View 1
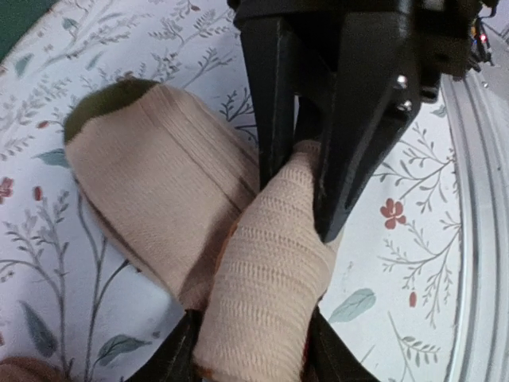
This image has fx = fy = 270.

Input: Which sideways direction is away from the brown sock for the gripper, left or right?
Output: Right
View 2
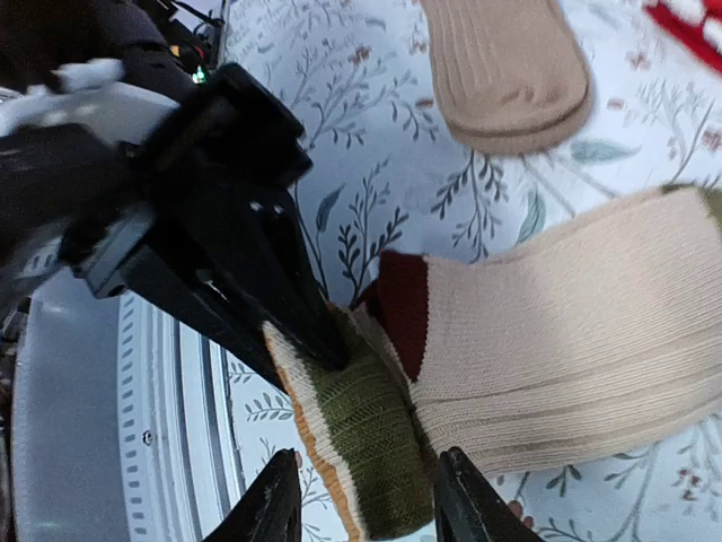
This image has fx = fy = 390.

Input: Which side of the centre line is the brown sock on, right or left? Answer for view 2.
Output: Right
